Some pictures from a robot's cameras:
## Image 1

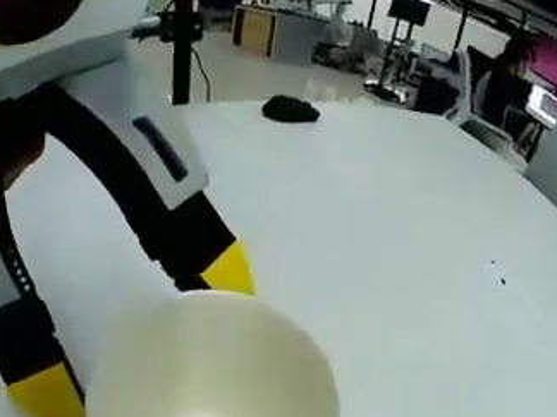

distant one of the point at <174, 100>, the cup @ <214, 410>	the point at <174, 100>
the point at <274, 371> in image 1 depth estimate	4.0 inches
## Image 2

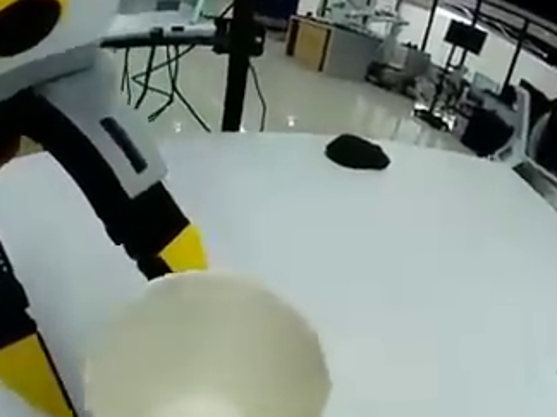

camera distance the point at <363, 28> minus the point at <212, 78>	49.1 inches
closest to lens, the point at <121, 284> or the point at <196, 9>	the point at <121, 284>
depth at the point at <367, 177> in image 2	19.7 inches
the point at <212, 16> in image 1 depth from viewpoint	206.7 inches
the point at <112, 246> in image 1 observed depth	11.3 inches
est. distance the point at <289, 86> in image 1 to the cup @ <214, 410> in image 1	144.9 inches
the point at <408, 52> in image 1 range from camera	166.5 inches
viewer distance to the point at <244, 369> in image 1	4.0 inches
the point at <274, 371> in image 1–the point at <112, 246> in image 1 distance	9.2 inches
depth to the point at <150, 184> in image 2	5.4 inches
